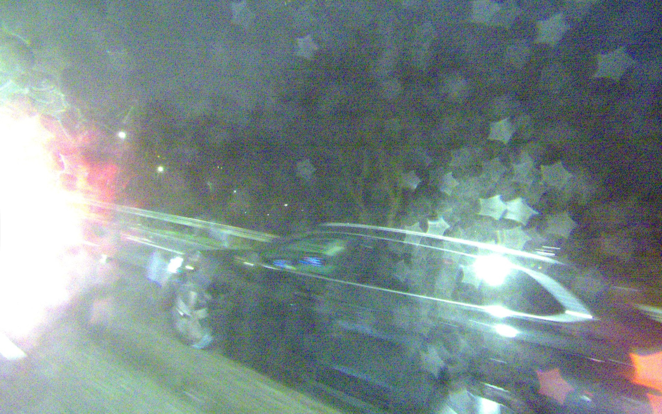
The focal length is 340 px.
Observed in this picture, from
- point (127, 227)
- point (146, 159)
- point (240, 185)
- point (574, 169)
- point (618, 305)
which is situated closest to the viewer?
point (618, 305)

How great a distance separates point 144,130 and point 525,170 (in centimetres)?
3770

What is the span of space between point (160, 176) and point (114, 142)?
14.9ft

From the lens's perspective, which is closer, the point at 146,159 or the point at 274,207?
the point at 274,207

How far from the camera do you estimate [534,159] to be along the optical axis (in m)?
12.2

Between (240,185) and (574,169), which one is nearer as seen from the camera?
(574,169)

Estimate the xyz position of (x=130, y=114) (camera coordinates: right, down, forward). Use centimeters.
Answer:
(-2236, -1078, 3758)

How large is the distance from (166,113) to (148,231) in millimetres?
23129

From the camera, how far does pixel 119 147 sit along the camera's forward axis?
3053 cm

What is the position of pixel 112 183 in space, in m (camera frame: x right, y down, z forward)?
(-20.29, -2.89, 31.37)

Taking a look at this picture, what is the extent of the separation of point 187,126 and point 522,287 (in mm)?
32799

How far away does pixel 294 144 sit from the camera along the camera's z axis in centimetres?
1969

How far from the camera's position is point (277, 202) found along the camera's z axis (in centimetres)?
1669

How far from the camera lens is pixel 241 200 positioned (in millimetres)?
19603

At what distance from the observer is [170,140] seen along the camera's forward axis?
1263 inches

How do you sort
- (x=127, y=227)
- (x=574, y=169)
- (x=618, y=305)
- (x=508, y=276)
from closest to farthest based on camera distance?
(x=618, y=305), (x=508, y=276), (x=574, y=169), (x=127, y=227)

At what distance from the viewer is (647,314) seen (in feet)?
6.20

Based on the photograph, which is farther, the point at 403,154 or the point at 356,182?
the point at 356,182

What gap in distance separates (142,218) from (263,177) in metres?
6.45

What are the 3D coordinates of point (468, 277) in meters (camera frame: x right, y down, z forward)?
(0.97, 0.42, 2.42)

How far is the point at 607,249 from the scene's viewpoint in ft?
34.3

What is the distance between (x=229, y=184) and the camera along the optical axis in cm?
1875

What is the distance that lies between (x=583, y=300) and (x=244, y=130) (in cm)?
3667
